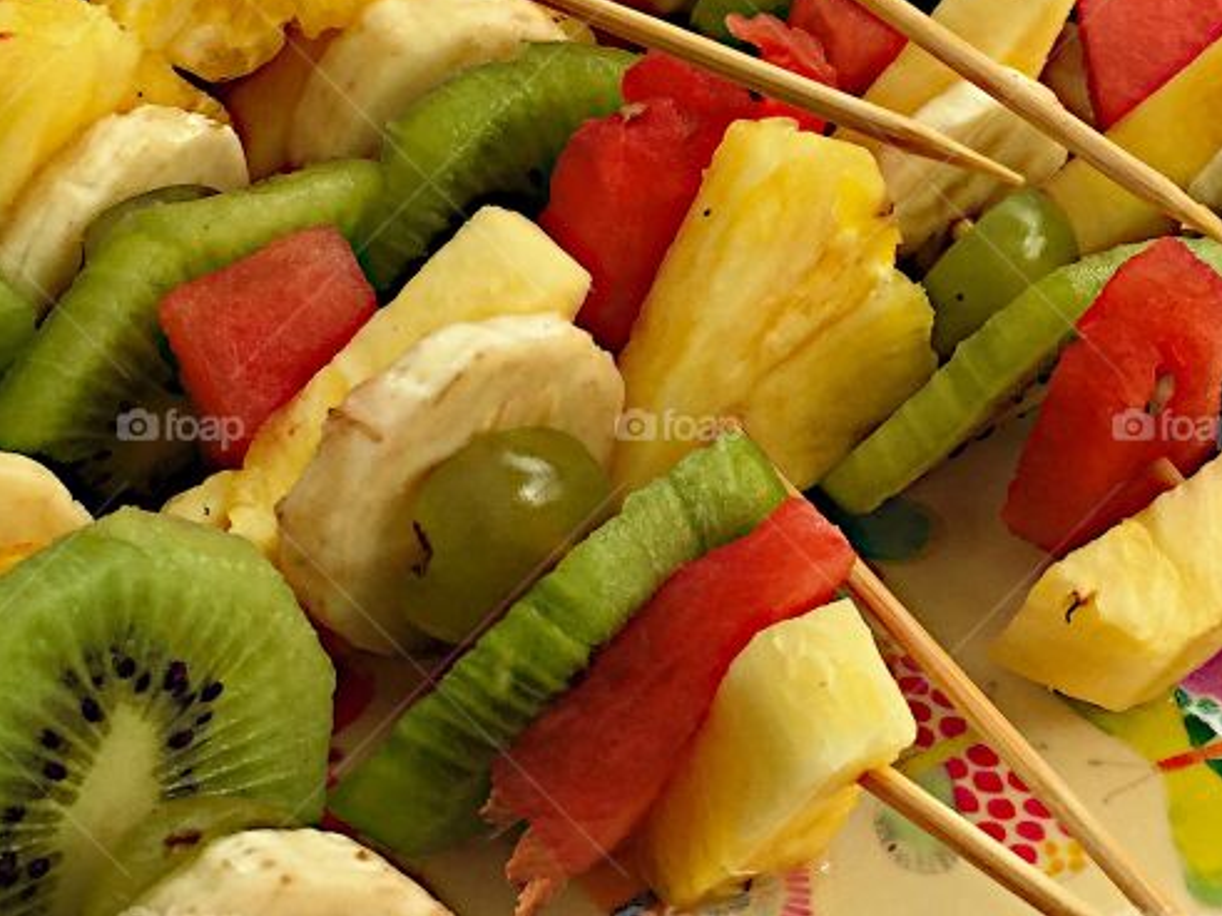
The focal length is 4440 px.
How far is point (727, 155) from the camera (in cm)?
38.0
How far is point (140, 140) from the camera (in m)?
0.39
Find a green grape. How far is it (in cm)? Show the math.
Position in the image: (496, 523)
Endpoints: (414, 623), (571, 439)
Apparent span = √((571 - 414)² + (623 - 439)²) = 242 px
Actual span ≈ 2.0 cm
Depth = focal length × actual span / apparent span = 4440 × 2.0 / 242 = 36.7 cm
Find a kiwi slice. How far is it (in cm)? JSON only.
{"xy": [53, 790], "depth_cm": 33.3}
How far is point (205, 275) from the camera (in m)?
0.38
